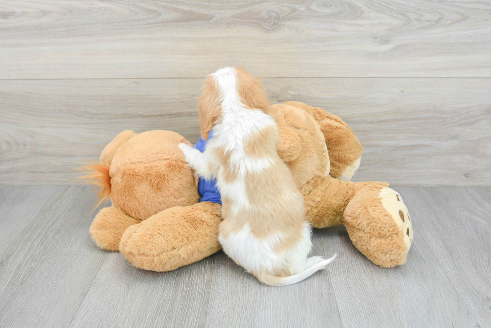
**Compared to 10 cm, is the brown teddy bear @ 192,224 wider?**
Yes.

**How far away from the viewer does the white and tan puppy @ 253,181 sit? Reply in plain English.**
The white and tan puppy @ 253,181 has a depth from the camera of 60.1 cm.

